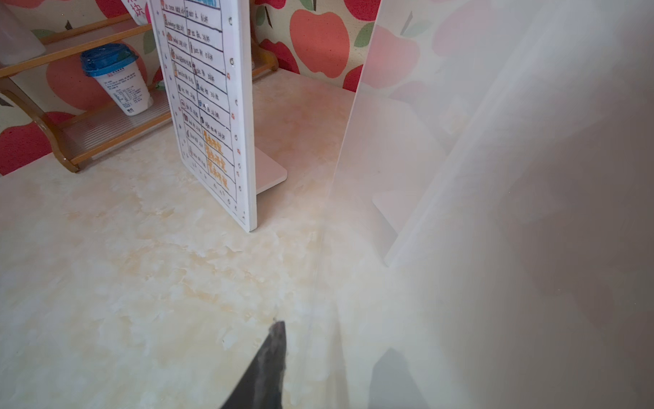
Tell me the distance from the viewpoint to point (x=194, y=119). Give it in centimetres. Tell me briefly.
Point (x=194, y=119) sits 33.5 cm from the camera.
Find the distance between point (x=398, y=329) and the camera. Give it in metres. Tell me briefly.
Relative to the camera, point (x=398, y=329) sits at a depth of 0.248 m.
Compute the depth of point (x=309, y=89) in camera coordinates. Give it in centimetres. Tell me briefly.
Looking through the camera, point (x=309, y=89) is about 57.8 cm away.
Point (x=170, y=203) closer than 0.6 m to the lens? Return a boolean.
True
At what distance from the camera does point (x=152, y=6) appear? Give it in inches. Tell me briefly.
Point (x=152, y=6) has a depth from the camera of 12.2 in.
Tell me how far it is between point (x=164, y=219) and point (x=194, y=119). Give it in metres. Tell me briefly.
The estimated distance from point (x=194, y=119) to point (x=164, y=219) is 0.151 m.
